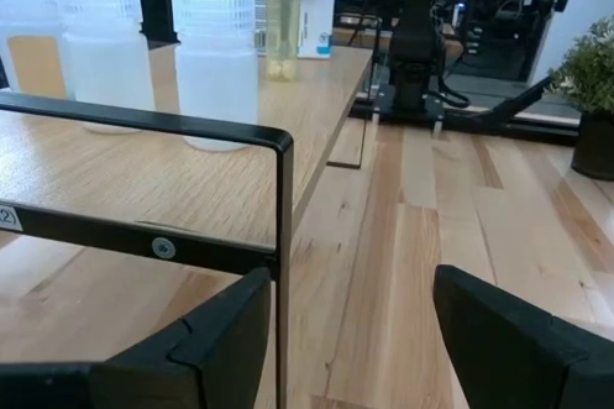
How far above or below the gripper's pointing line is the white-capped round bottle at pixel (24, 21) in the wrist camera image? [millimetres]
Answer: Up: 77 mm.
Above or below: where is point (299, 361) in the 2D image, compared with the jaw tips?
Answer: Below.
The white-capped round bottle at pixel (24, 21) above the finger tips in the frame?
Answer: Yes.
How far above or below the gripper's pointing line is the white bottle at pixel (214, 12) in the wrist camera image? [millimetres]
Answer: Up: 75 mm.
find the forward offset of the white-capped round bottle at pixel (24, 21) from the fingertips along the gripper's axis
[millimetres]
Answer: Approx. 104 mm.
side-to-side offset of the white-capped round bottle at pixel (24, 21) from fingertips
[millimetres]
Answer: Left: 144 mm.
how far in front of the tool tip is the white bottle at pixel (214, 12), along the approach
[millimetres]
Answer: Approx. 63 mm.
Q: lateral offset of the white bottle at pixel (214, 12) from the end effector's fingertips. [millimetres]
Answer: Left: 47 mm.
